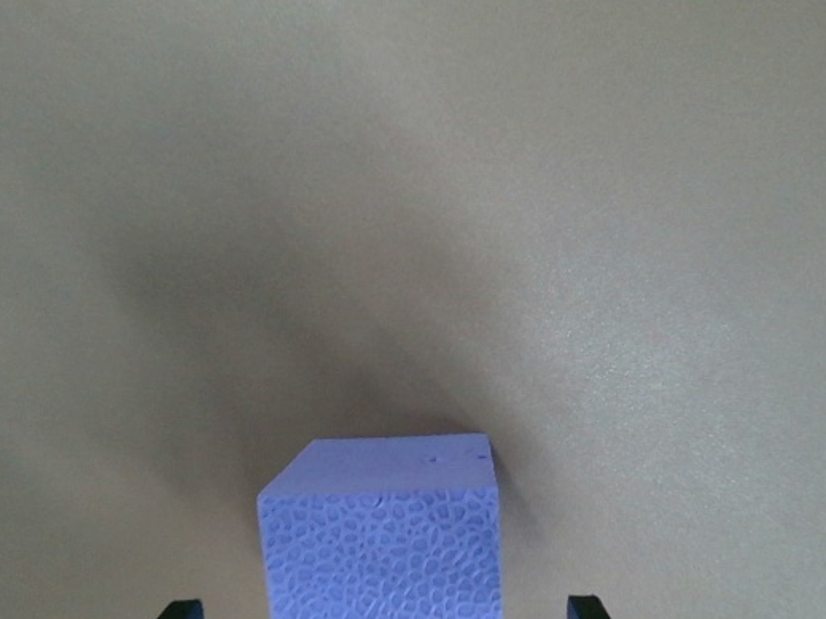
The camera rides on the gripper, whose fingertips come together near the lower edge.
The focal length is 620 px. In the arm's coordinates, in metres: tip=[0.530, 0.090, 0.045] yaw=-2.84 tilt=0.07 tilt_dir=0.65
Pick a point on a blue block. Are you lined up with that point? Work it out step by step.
Blue block: at (379, 525)
Going straight down, the gripper lands at: (386, 608)
Offset right in the picture: about 0.000 m
Offset up in the picture: about 0.026 m
Picture right, in the arm's axes = (cos(yaw), sin(yaw)) = (cos(-2.84), sin(-2.84)) = (-0.955, -0.297)
Picture up, in the arm's axes = (-sin(yaw), cos(yaw)) = (0.297, -0.955)
Move = offset right * picture right + offset up * picture up = 0.000 * (-0.955, -0.297) + 0.026 * (0.297, -0.955) = (0.008, -0.025) m
Target = tip + move = (0.530, 0.090) + (0.008, -0.025) = (0.538, 0.065) m
Length of the move = sqrt(0.008^2 + (-0.025)^2) = 0.026 m
Lined up (within 0.02 m)? 0.026 >= 0.02, so no
